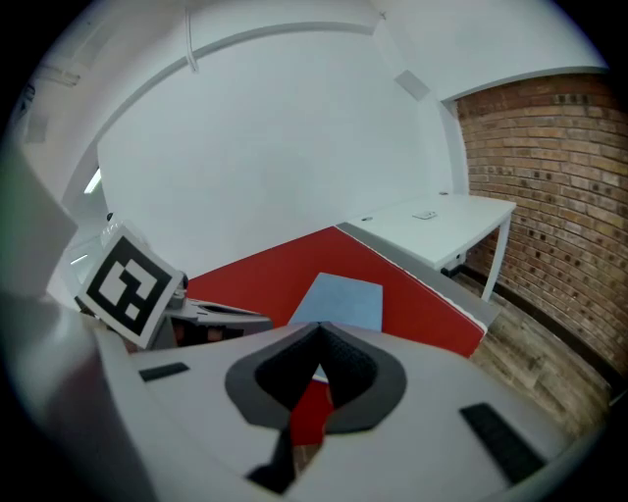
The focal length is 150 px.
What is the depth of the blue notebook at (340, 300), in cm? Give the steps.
Physical span ≈ 15.7 cm
Opposite edges: (303, 297), (382, 304)
Apparent span = √((382 - 303)² + (304 - 297)²) = 79 px
Depth = focal length · physical span / apparent span = 150 · 15.7 / 79 = 29.8 cm
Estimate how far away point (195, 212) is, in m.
0.689
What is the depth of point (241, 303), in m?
0.427
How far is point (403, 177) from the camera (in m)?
0.847
